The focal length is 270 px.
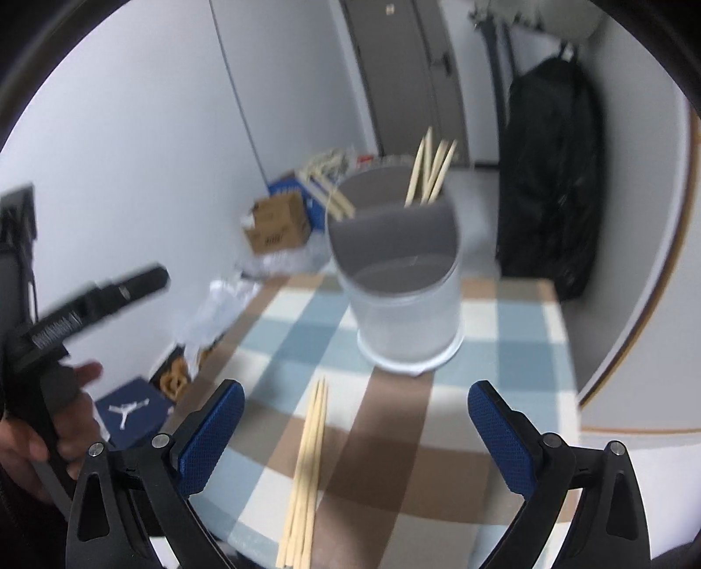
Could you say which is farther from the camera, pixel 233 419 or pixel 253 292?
pixel 253 292

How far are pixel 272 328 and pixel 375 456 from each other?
22.2cm

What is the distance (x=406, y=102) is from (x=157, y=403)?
2.677m

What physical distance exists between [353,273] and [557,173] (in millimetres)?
308

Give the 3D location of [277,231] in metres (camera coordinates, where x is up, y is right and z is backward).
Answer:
(0.324, -0.354, -1.127)

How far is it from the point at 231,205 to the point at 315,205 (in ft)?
1.376

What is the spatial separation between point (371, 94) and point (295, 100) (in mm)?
1026

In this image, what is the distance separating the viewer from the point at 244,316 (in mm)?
389

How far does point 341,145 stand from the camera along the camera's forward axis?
189.1cm

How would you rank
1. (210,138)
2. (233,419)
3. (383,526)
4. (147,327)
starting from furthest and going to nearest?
(210,138), (147,327), (383,526), (233,419)

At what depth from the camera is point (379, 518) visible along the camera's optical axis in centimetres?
16.1

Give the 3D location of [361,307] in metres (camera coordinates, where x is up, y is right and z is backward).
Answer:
(-0.003, 0.003, -0.223)

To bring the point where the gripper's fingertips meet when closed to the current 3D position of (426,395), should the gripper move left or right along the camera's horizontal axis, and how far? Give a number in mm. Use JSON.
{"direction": "right", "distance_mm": 63}

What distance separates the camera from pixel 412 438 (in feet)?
0.682

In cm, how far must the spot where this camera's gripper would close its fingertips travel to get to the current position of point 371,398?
13.0

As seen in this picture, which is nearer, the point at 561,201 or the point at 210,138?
the point at 561,201

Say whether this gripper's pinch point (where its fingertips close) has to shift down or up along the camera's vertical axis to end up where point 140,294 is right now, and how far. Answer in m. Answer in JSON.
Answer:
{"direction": "up", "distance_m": 0.042}

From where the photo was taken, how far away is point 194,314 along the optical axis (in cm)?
98.6

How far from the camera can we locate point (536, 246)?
0.354 metres

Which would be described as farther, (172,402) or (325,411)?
(172,402)

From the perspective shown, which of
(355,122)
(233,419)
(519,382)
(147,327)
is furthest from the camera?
(355,122)

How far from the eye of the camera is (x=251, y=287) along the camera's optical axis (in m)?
1.120

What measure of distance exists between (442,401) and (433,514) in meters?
0.105

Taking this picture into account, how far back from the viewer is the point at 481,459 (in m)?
0.177

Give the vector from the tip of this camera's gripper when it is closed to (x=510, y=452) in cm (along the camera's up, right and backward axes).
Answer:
(-1.1, 4.8, 6.2)

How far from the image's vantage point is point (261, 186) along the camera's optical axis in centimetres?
125.6

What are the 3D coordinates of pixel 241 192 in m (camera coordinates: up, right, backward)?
(0.545, -0.566, -1.145)
